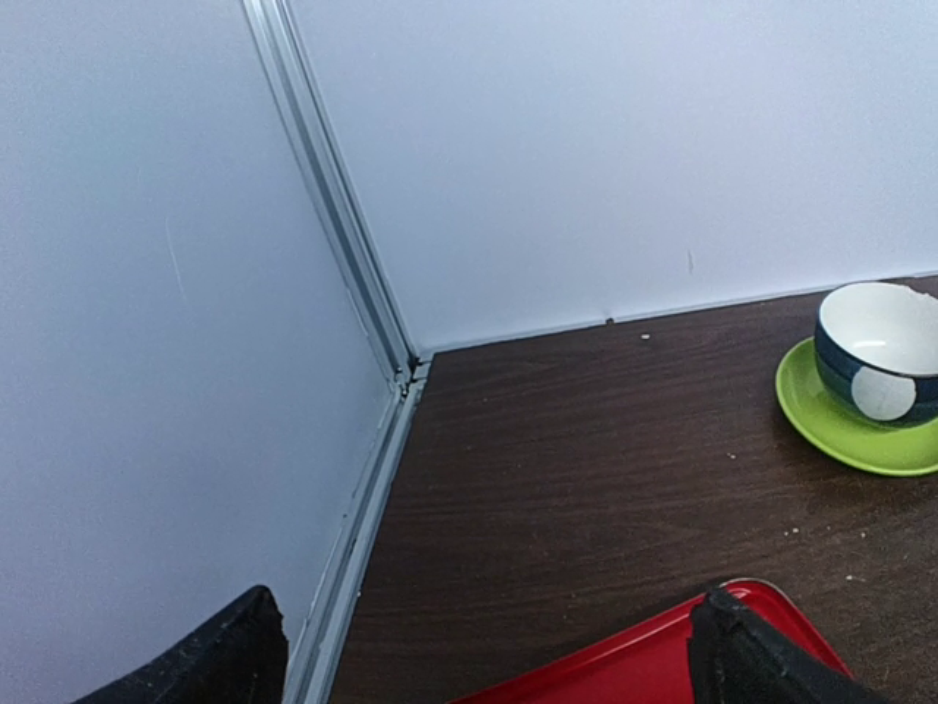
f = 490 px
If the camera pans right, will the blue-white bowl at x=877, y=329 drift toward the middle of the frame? yes
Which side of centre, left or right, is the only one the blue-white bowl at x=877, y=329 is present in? right
